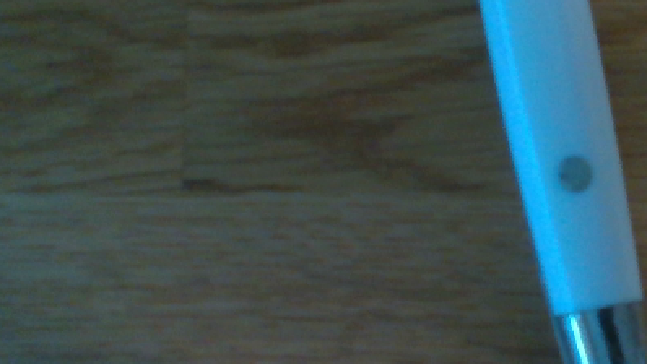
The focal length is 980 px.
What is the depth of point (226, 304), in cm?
15.8
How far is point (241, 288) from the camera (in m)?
0.158
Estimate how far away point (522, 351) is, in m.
0.154
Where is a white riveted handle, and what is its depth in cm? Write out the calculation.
Location: (538, 20)
Endpoints: (496, 76), (599, 54)
Size in pixels = sqrt((599 - 496)^2 + (76 - 54)^2) = 105 px
Physical size: about 1.6 cm
Distance = focal length * physical size / size in pixels = 980 * 1.6 / 105 = 14.9 cm
